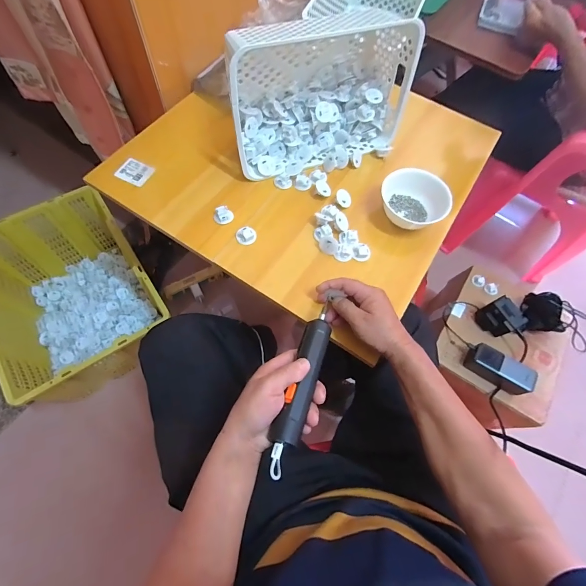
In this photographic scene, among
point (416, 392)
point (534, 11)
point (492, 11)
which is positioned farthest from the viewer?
point (492, 11)

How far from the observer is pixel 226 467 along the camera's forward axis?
1.073 feet

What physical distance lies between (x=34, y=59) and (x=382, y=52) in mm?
668

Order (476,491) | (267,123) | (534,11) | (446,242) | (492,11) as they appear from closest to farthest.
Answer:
1. (476,491)
2. (267,123)
3. (534,11)
4. (492,11)
5. (446,242)

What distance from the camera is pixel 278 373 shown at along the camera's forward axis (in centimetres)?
36.4

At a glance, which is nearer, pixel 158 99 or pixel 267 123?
pixel 267 123

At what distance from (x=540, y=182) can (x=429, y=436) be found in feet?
2.624

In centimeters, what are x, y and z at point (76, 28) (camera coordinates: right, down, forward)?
(-38.8, -47.3, 56.6)

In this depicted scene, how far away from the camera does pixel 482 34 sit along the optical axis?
2.570ft

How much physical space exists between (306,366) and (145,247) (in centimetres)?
86.0

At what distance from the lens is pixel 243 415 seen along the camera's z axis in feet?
1.109

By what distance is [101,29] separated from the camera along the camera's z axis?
610 mm

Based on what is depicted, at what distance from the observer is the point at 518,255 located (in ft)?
4.155

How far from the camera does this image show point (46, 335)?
83.0 cm

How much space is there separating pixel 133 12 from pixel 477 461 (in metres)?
0.809

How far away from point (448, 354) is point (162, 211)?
0.693 meters

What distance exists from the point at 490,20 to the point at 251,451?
3.493 feet

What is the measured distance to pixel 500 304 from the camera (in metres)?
0.730

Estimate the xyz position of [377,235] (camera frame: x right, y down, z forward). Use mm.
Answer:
(148, -101, 564)

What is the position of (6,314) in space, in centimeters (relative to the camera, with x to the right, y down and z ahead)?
(-69.5, 5.1, 75.4)

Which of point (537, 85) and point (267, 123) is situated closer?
point (267, 123)

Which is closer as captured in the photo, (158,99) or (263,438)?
(263,438)

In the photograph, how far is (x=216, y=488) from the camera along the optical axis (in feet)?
1.051
